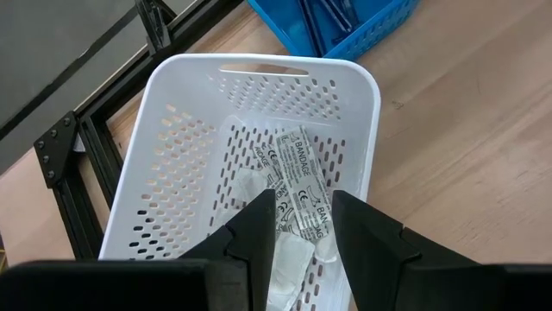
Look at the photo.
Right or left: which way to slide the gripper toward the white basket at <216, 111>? Left.
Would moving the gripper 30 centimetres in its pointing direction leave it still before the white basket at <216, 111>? No.
